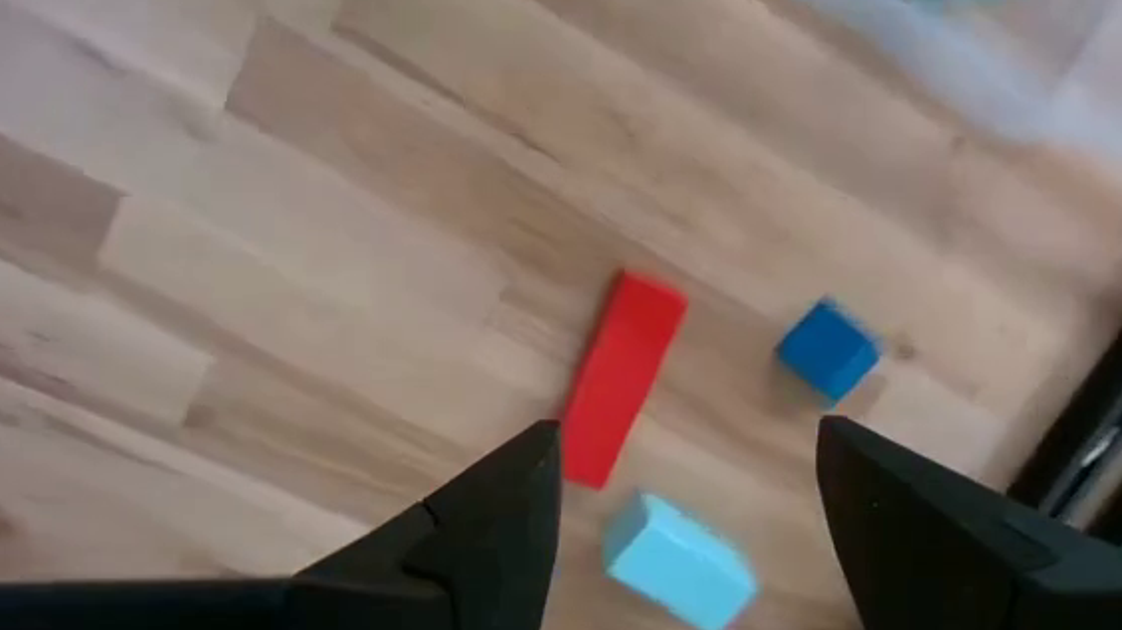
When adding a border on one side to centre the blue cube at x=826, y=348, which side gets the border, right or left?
right
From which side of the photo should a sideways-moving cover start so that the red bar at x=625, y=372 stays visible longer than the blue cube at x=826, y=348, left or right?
right
